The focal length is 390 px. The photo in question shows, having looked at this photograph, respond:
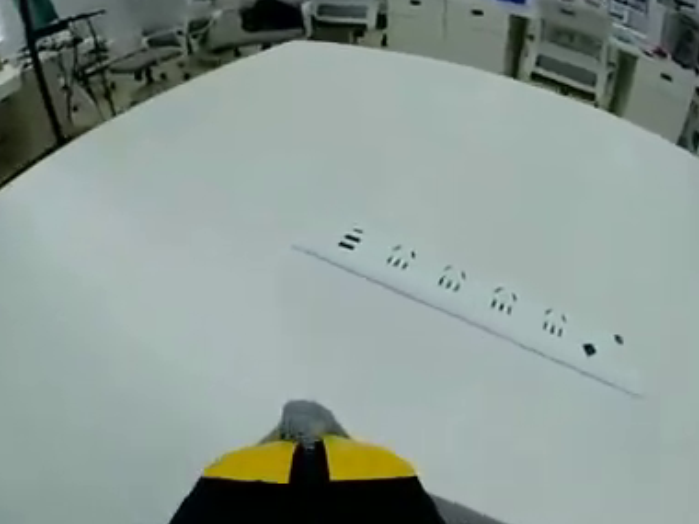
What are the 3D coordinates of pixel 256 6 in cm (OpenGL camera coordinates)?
(-51.1, 156.5, -196.6)

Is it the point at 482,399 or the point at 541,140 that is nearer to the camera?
the point at 482,399

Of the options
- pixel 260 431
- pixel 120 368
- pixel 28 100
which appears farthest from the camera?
pixel 28 100

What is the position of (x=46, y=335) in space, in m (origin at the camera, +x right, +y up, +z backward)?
(-0.231, -0.057, -0.232)

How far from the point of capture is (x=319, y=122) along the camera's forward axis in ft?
1.577

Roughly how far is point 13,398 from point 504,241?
409mm

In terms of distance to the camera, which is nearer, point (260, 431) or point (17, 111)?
point (260, 431)

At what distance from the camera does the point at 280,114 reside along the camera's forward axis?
19.66 inches

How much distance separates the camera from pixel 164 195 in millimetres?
362

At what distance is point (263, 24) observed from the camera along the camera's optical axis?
6.697 ft

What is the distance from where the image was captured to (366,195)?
1.184 ft

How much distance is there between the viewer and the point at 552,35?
1.794m

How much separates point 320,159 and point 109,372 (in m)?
0.296

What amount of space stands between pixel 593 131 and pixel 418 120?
0.311 m

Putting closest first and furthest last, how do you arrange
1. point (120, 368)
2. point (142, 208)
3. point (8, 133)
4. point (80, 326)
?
point (120, 368), point (80, 326), point (142, 208), point (8, 133)

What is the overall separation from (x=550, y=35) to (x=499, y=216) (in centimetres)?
221.9

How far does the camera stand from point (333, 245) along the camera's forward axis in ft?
1.023

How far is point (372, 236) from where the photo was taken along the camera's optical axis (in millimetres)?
320

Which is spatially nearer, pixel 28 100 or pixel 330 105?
pixel 330 105

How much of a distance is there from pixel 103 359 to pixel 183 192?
0.200 metres

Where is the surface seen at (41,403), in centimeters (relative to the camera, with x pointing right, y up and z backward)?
(-20.5, -9.8, -19.1)

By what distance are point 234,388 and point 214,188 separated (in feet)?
0.733

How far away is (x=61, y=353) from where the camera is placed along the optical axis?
22.2 cm
